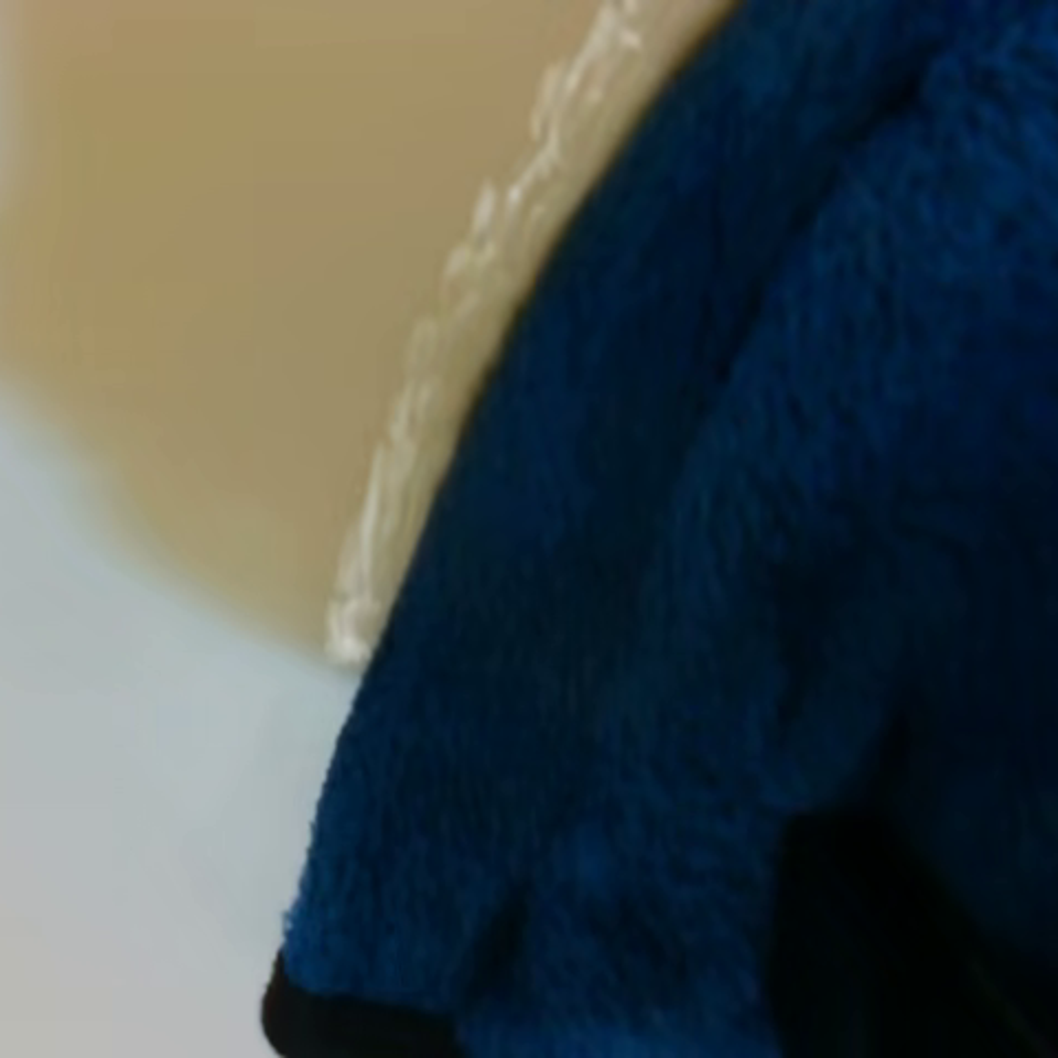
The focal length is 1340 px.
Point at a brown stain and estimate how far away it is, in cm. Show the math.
Pixel: (219, 289)
Edge pixels: (8, 126), (418, 305)
Apparent size = sqrt((418 - 8)**2 + (305 - 126)**2) = 447 px
Actual size ~ 3.9 cm
Depth = focal length * actual size / apparent size = 1340 * 3.9 / 447 = 11.7 cm
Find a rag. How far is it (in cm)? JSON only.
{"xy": [724, 596], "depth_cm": 11.9}
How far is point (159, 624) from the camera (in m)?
0.14
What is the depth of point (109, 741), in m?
0.15
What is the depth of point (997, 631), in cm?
11.5
